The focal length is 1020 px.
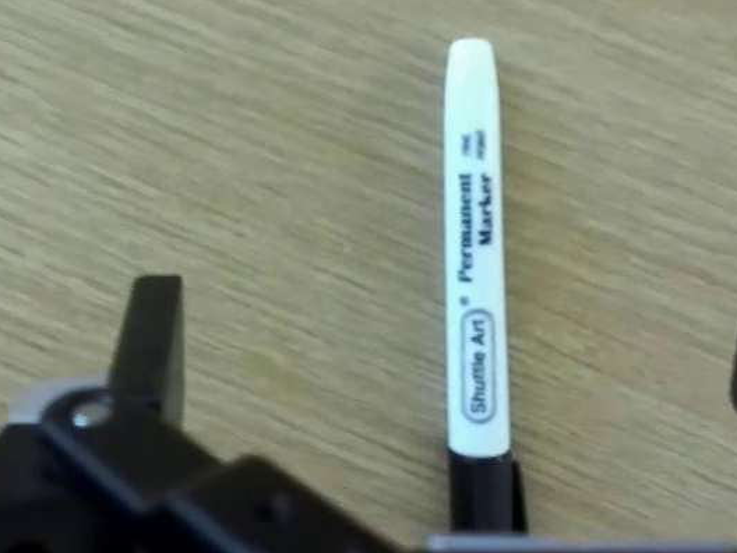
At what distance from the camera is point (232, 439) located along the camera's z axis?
22.0 cm

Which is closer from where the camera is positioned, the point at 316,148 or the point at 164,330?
the point at 164,330

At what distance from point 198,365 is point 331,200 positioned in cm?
4.5

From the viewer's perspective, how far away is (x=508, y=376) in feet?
0.725

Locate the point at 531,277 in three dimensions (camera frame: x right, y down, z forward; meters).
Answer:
(0.033, 0.000, 0.218)

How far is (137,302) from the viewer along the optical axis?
14.1cm

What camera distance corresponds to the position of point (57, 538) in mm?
114

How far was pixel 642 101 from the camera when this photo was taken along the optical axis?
0.695 feet

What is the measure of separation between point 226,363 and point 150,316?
78 millimetres

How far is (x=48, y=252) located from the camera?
20.8 centimetres

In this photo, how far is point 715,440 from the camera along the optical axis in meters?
0.228

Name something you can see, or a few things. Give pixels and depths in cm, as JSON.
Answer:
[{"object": "marker", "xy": [476, 271], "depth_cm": 20.8}]

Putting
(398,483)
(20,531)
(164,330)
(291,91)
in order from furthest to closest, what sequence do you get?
(398,483), (291,91), (164,330), (20,531)

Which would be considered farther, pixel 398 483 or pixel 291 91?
pixel 398 483

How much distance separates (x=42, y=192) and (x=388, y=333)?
3.06 inches

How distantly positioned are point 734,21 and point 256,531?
0.164 metres

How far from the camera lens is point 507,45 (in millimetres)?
207

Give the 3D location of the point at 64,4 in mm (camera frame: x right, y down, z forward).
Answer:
(-61, -54, 197)
